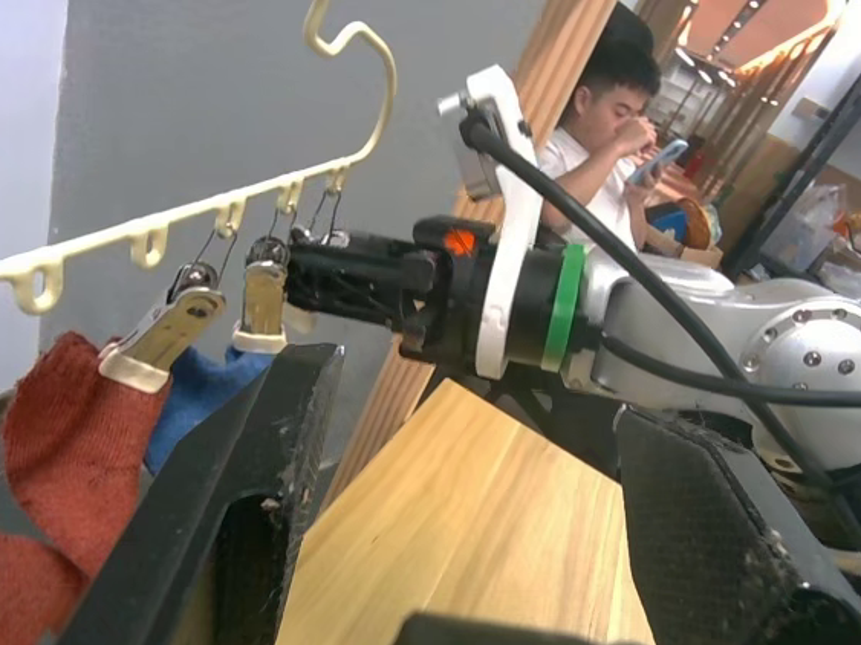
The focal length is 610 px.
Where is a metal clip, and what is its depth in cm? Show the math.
Pixel: (260, 335)
Edges: (258, 352), (263, 237)
Size in pixels = √((263 − 258)² + (352 − 237)²) = 115 px
Real size ≈ 4.2 cm
Depth = focal length × real size ÷ size in pixels = 610 × 4.2 ÷ 115 = 22.3 cm
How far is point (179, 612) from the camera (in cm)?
5.3
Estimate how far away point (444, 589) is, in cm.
46.6
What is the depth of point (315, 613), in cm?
42.3
